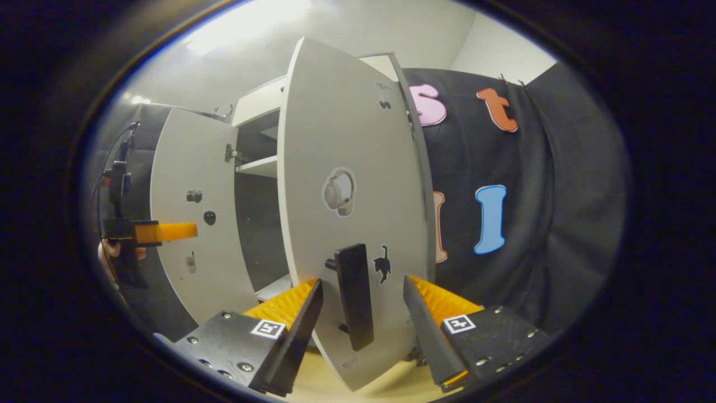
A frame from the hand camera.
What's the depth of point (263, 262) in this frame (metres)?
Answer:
0.520m
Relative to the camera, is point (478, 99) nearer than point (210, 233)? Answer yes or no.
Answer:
no
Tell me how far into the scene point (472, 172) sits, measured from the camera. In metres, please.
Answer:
0.543m
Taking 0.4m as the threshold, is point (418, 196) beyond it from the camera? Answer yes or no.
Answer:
no
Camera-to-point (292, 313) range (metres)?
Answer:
0.084m
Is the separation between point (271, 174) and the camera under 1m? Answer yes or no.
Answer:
yes
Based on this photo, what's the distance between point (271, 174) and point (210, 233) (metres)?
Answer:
0.342m
